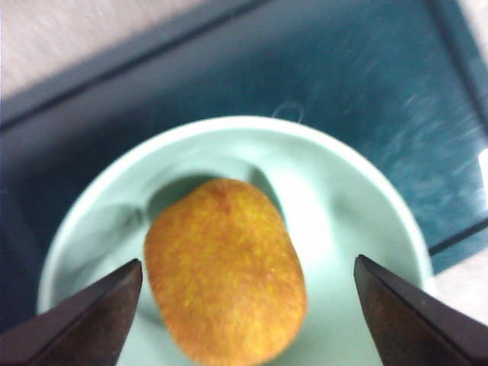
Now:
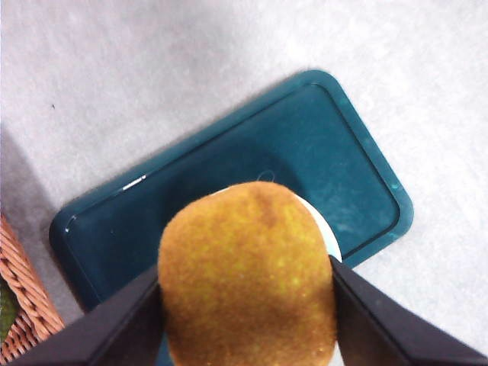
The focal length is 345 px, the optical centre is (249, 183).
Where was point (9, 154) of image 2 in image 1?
out of view
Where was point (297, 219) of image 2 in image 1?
moved
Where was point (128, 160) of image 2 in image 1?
[38, 66]
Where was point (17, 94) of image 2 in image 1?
out of view
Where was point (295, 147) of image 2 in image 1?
[345, 65]
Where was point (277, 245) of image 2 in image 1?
moved
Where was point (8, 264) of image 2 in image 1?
out of view
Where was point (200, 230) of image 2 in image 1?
moved
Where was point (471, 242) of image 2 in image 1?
out of view
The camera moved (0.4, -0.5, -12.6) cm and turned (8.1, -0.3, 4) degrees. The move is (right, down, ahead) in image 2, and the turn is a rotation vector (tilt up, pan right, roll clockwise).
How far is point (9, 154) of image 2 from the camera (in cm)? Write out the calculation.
In image 1: out of view, so can't triangulate
Depth by eye ≈ 28.4 cm
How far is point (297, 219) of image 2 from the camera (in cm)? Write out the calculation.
In image 1: it moved, so can't triangulate
Depth by eye ≈ 10.0 cm
